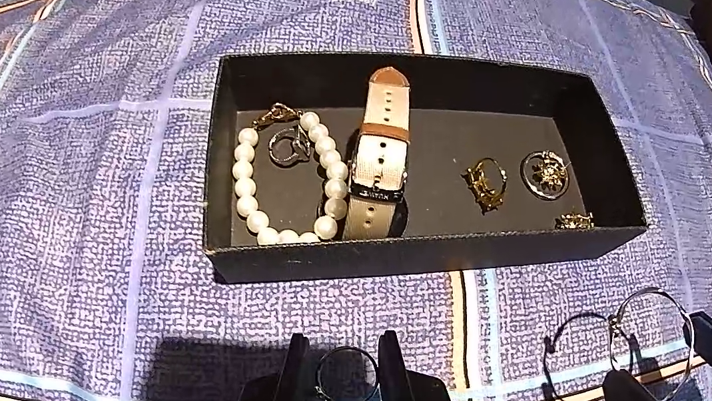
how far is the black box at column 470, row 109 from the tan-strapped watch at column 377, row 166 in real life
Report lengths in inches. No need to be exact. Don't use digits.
four inches
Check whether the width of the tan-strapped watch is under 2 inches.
yep
